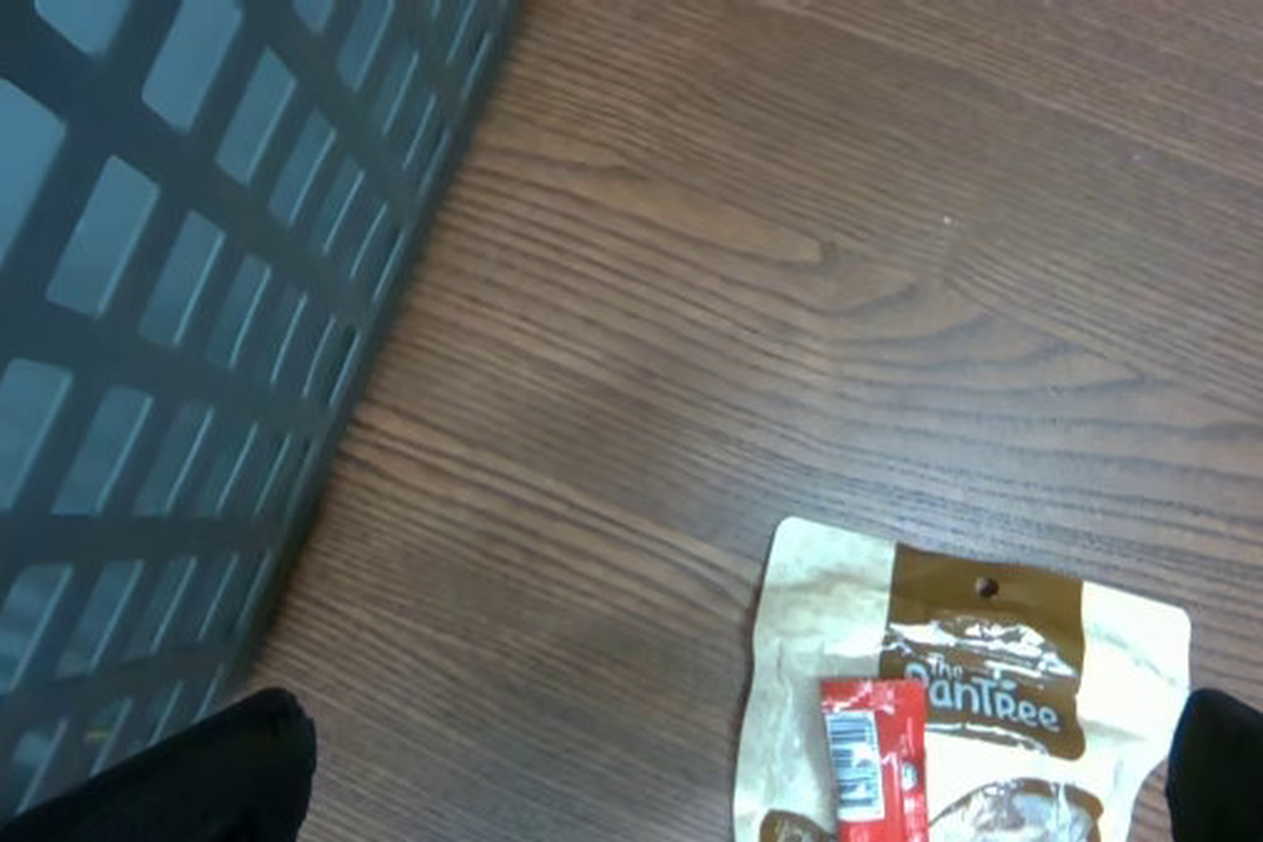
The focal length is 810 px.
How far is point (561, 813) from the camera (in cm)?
28.3
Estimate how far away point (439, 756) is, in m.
0.28
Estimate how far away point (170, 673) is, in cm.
22.2
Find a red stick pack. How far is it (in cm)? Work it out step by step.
Pixel: (878, 708)
Opposite edges: (838, 789), (922, 787)
Size in pixels = sqrt((922 - 838)^2 + (789 - 787)^2) = 84 px
True size ≈ 2.7 cm
Distance from the camera = focal length * true size / size in pixels = 810 * 2.7 / 84 = 26.0 cm
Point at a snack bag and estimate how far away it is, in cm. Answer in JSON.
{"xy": [1042, 656], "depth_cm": 27.7}
